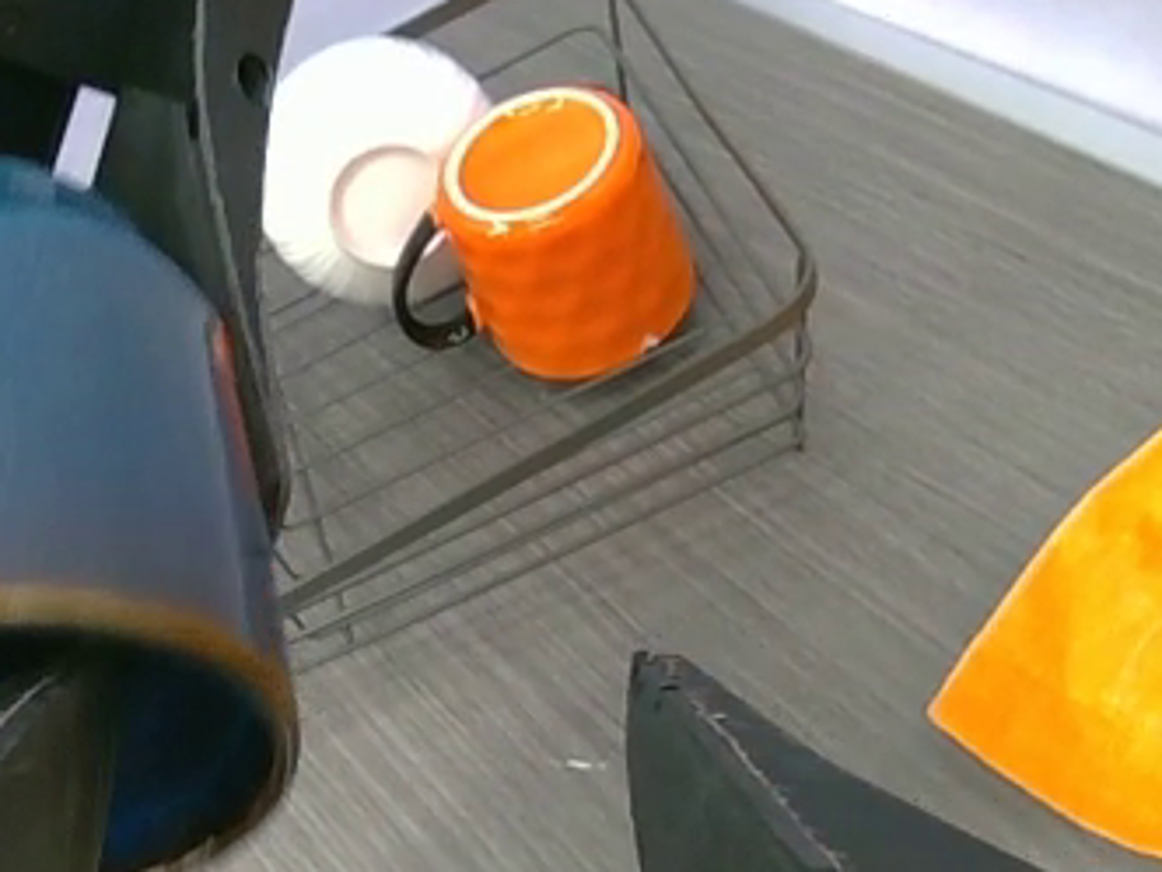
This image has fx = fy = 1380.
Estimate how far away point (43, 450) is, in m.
0.133
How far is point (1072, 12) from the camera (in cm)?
57.3
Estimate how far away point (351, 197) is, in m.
0.568
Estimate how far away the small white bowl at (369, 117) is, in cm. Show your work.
Physical span ≈ 10.6 cm
Edge pixels: (294, 268), (409, 43)
Apparent span = √((409 − 294)² + (268 − 43)²) = 253 px
Depth = focal length × physical span ÷ apparent span = 1380 × 10.6 ÷ 253 = 57.8 cm
